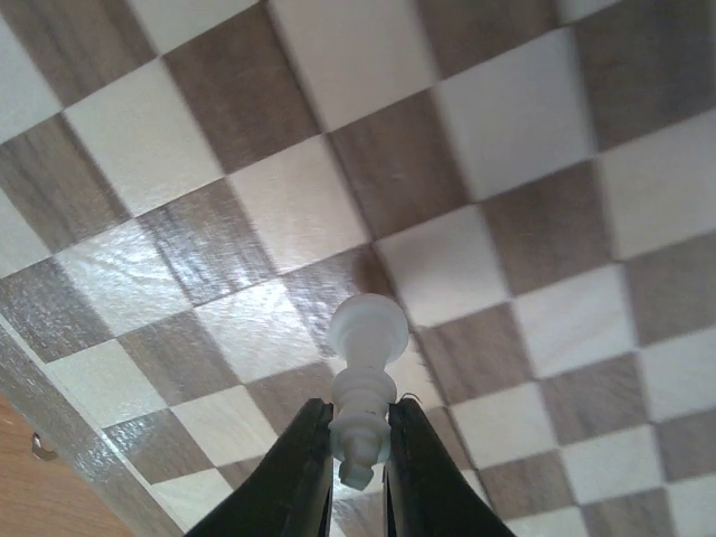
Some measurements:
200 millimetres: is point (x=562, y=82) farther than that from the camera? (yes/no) no
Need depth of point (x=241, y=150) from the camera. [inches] I'd say 4.3 inches.
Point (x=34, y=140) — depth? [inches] It's 4.4 inches away.
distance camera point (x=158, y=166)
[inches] 4.4 inches or so.
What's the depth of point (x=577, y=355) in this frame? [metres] Around 0.130 metres.
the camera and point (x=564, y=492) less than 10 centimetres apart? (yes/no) no
